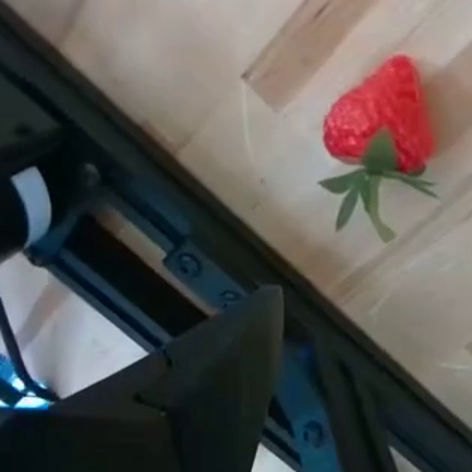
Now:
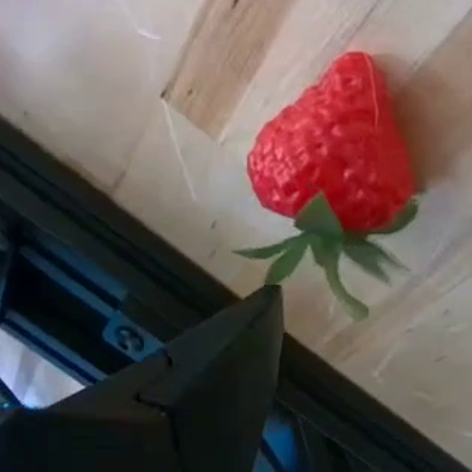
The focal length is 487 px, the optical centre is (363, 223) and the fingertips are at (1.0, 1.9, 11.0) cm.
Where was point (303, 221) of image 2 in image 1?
[369, 157]
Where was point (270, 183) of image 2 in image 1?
[347, 133]
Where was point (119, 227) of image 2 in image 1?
[182, 178]
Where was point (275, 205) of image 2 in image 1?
[349, 148]
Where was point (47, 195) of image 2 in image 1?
[131, 147]
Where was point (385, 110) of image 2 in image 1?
[421, 94]
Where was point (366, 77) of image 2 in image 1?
[410, 71]
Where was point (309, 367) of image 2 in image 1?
[321, 305]
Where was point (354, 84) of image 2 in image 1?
[403, 75]
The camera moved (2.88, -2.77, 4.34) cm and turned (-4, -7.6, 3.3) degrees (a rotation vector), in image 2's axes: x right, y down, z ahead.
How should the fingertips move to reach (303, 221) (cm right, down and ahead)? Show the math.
In image 1: (369, 157)
Lens distortion: small
Corrected for the turn = (369, 157) rotated by (4, 7.6, -3.3) degrees = (430, 119)
Disparity in x = 430 - 303 = 127 px
Pixels from centre = 430 - 363 = 67 px
Depth = (focal length * move right - pixels from centre * move ahead) / disparity = (487 * 2.88 - 67 * 4.34) / 127 = (1402.56 - 290.78) / 127 = 1111.78 / 127 = 8.8 cm
Right of the camera = (x - centre x) * depth / focal length = (303 - 363) * 8.8 / 487 = -1.1 cm
Down from the camera = (y - centre y) * depth / focal length = (221 - 223) * 8.8 / 487 = 0.0 cm
Offset = (right, down, depth) - fingertips = (-1.1, 0.0, 8.8) - (1.0, 1.9, 11.0) = (-2.1, -1.9, -2.2) cm
Between the fingers? no
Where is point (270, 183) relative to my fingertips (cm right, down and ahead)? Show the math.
In image 1: (347, 133)
Lens distortion: small
Corrected for the turn = (347, 133) rotated by (4, 7.6, -3.3) degrees = (406, 96)
Disparity in x = 406 - 270 = 136 px
Pixels from centre = 406 - 363 = 43 px
Depth = (focal length * move right - pixels from centre * move ahead) / disparity = (487 * 2.88 - 43 * 4.34) / 136 = (1402.56 - 186.62) / 136 = 1215.94 / 136 = 8.9 cm
Right of the camera = (x - centre x) * depth / focal length = (270 - 363) * 8.9 / 487 = -1.7 cm
Down from the camera = (y - centre y) * depth / focal length = (183 - 223) * 8.9 / 487 = -0.7 cm
Offset = (right, down, depth) - fingertips = (-1.7, -0.7, 8.9) - (1.0, 1.9, 11.0) = (-2.7, -2.6, -2.1) cm
Between the fingers? no
